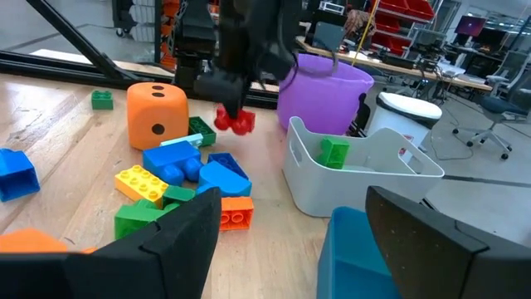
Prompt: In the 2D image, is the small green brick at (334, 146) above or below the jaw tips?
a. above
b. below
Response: a.

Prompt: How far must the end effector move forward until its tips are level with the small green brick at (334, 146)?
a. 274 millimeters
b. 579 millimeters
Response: a.

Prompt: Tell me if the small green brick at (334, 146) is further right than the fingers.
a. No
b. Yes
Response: b.

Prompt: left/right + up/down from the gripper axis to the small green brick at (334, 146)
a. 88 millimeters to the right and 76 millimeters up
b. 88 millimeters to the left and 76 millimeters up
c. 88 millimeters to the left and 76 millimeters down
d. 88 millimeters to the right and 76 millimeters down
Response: d.

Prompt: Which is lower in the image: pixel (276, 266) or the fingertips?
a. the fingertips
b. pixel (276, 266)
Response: b.

